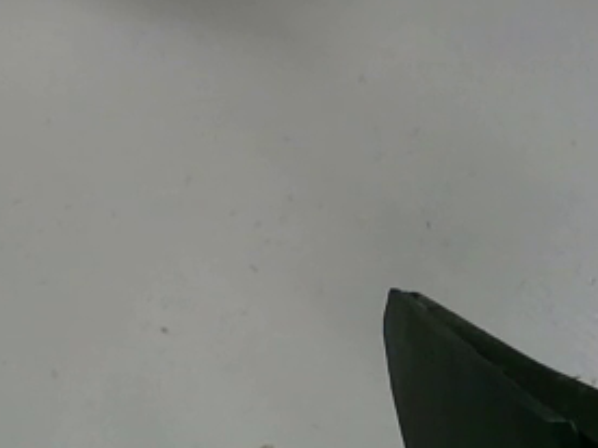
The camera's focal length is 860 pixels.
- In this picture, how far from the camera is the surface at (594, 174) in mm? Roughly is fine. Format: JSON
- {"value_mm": 361}
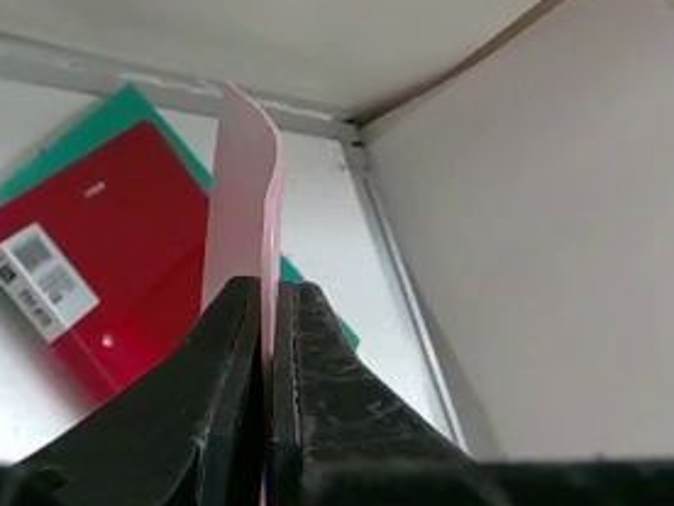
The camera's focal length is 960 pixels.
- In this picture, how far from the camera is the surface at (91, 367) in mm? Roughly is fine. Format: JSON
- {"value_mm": 633}
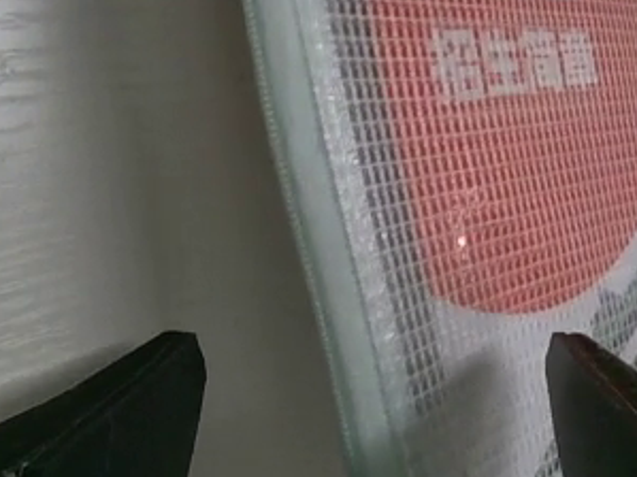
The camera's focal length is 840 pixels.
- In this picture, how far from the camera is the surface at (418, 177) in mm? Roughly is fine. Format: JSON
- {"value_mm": 145}
